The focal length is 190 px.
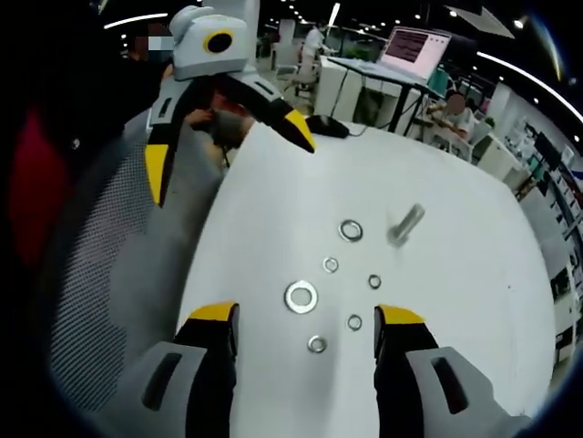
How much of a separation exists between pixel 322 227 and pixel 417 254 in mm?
146

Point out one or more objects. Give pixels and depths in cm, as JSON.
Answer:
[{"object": "large bolt", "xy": [404, 226], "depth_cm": 22.2}]

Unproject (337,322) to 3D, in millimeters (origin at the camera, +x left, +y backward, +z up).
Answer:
(-40, -181, -104)

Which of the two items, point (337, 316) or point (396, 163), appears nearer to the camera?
point (337, 316)

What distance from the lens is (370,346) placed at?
6.50 inches

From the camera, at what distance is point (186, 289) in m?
0.182

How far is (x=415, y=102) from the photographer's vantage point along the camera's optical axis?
1321mm

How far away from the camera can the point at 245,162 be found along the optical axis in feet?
1.042

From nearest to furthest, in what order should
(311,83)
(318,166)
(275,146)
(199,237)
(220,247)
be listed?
(220,247)
(199,237)
(318,166)
(275,146)
(311,83)

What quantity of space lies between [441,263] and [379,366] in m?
0.249

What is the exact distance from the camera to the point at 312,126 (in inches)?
15.49

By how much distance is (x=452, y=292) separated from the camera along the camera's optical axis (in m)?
0.205

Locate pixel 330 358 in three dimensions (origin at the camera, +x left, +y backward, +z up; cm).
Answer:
(-3.1, -15.7, -13.4)

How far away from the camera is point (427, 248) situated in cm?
24.8

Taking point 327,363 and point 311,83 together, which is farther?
point 311,83

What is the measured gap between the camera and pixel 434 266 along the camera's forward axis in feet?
0.753

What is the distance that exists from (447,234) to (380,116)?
2076mm

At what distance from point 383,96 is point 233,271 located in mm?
2218
